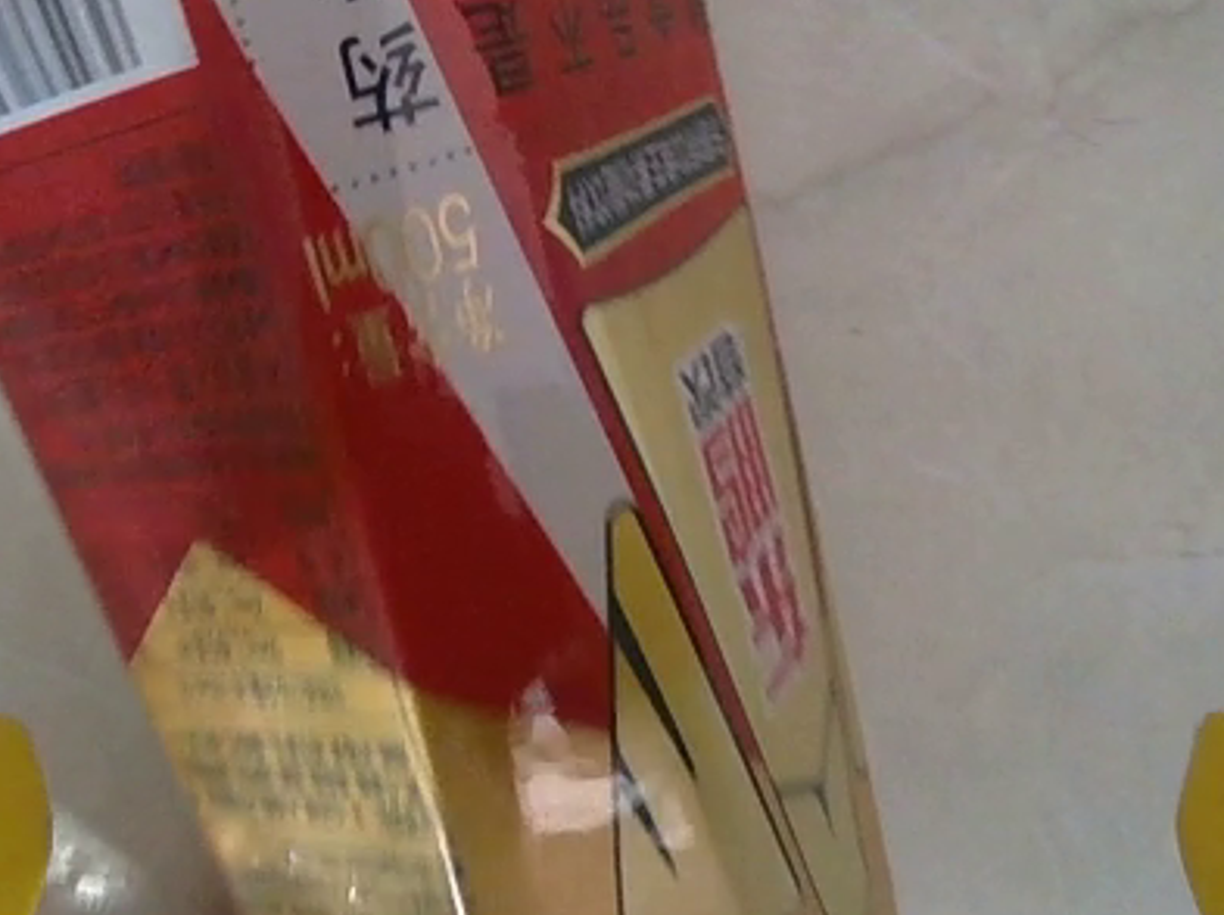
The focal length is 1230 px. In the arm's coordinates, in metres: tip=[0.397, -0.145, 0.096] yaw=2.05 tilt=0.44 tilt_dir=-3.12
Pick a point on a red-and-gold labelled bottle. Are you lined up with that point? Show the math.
Red-and-gold labelled bottle: pixel (434, 406)
Spot straight below the gripper: (599, 756)
Error right in the image ≈ -0.012 m
Error up in the image ≈ 0.029 m
Image right, in the arm's axes = (cos(yaw), sin(yaw)) = (cos(2.05), sin(2.05)) = (-0.461, 0.887)
Image up, in the arm's axes = (-sin(yaw), cos(yaw)) = (-0.887, -0.461)
Move = error right × image right + error up × image up = -0.012 × (-0.461, 0.887) + 0.029 × (-0.887, -0.461) = (-0.020, -0.024) m
Goal = tip + move = (0.397, -0.145) + (-0.020, -0.024) = (0.377, -0.169) m
Distance to move = √((-0.020)² + (-0.024)²) = 0.031 m
Lined up (within 0.02 m)? 0.031 ≥ 0.02, so no
